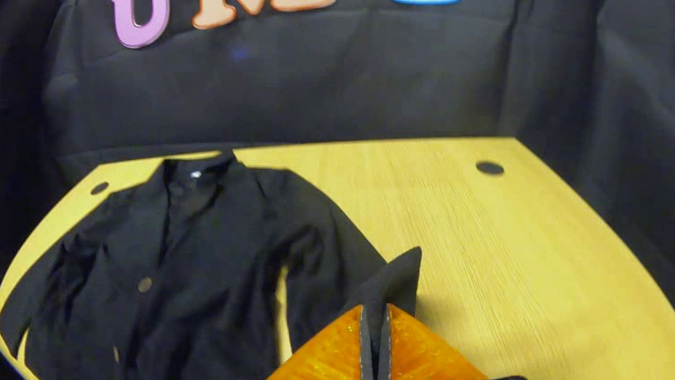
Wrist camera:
**Tell me how far it is between the jacket near (183, 280) and the point at (453, 81).**
Approximately 0.656 m.

**From the camera's viewpoint, is the point at (189, 165) closer in than the jacket near (183, 280)? Yes or no?**
No.

**How far are the point at (138, 260) and the point at (498, 153) from each other?**
It's about 0.630 m.

**Work out how far the point at (568, 136) is from the point at (189, 165).**
approx 0.913 m

**Along the viewing direction, how far away is the point at (534, 233)?**
It's 0.312 m away.

**Tell me how far into the scene the point at (362, 67) sits, measured from the camera.**
0.615 m.

